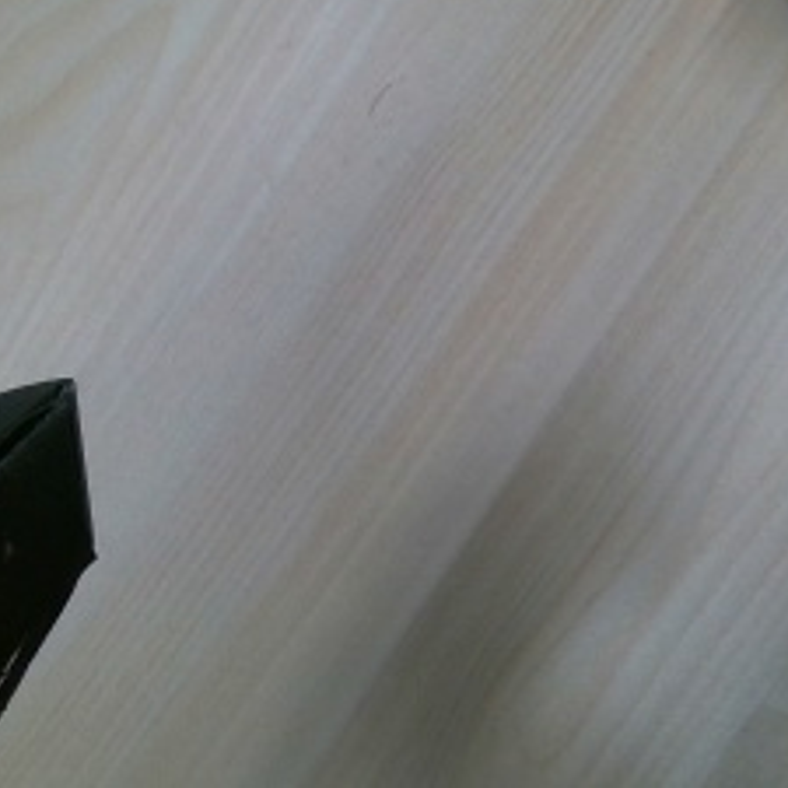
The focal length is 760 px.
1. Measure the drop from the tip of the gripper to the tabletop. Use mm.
About 52 millimetres
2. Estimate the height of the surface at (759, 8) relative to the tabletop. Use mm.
About 0 millimetres
